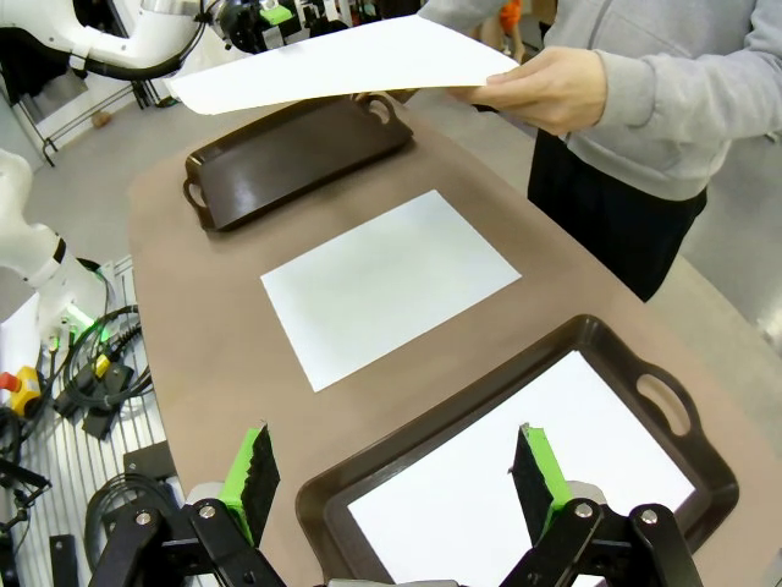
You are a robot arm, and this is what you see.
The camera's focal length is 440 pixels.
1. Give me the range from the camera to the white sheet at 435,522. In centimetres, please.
39.3 cm
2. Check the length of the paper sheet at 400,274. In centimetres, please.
29.1 cm
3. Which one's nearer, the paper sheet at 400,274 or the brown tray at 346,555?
The brown tray
